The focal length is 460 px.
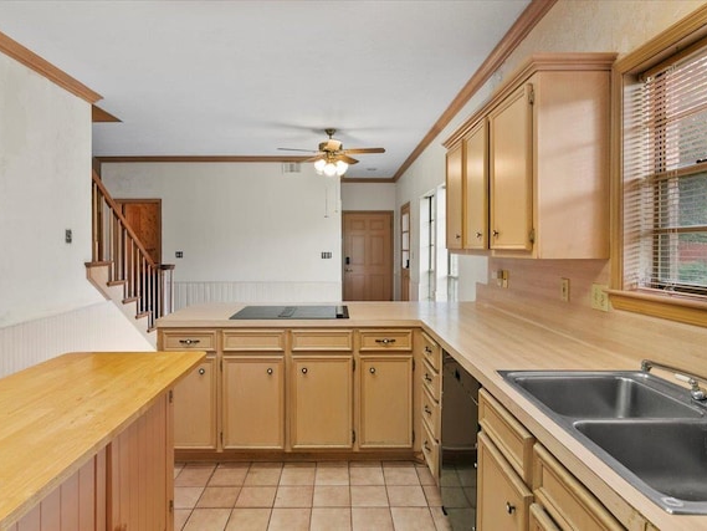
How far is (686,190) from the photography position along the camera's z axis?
5.27 ft

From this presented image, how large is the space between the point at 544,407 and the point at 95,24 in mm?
3238

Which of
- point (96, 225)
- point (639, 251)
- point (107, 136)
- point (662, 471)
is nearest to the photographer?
point (662, 471)

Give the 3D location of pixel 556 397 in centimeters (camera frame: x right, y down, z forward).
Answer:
(69, 45, 158)

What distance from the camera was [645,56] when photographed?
1.67 metres

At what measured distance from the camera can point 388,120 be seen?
16.2ft

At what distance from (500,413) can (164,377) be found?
46.9 inches

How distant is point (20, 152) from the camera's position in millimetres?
3294

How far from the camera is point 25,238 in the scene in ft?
11.0

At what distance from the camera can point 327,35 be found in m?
2.98

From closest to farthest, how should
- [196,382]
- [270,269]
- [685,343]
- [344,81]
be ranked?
[685,343] → [196,382] → [344,81] → [270,269]

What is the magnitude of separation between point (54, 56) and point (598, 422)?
404 cm

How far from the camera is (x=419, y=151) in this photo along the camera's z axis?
621 centimetres

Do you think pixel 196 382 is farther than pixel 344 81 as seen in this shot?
No

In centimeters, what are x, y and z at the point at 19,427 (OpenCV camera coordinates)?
(-91, 44, 123)

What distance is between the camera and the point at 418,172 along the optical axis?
21.1 feet

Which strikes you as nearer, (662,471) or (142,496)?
(662,471)

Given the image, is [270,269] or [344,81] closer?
[344,81]

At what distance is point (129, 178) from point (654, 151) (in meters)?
6.96

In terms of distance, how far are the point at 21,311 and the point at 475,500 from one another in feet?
10.8

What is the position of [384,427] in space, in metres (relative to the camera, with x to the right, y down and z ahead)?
(0.20, 1.04, 2.95)

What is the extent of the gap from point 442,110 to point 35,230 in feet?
12.2

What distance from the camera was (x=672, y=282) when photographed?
1.66 meters
